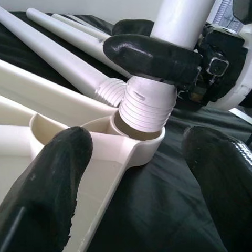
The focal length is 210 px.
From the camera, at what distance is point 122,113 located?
0.690 ft

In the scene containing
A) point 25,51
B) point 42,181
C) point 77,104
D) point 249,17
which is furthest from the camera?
point 25,51

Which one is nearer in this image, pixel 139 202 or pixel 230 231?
pixel 230 231

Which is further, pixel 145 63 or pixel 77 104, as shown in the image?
pixel 77 104

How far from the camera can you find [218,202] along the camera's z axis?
0.237 ft

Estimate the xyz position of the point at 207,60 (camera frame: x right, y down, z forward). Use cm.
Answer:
(5.9, -4.7, 15.5)

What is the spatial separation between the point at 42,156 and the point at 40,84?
0.194 metres

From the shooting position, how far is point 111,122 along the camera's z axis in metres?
0.217

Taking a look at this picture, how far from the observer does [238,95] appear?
161 mm

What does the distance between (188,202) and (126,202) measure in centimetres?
6.0

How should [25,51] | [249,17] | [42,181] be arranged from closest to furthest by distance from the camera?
[42,181], [249,17], [25,51]

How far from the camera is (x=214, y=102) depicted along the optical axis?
17.8 cm

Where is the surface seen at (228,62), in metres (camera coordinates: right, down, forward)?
(0.073, -0.045, 0.152)

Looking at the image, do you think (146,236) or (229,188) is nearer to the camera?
(229,188)

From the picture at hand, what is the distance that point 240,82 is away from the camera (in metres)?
0.159

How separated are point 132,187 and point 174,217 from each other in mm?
45

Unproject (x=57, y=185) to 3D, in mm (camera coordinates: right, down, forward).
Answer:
(-20, 17, 61)

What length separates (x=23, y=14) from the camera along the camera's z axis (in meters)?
0.511

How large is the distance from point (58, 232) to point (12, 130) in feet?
0.416

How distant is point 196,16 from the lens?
0.482 ft

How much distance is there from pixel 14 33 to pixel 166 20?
35.2 centimetres

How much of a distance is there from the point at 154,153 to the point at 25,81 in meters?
0.169

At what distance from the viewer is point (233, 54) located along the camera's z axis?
0.154m
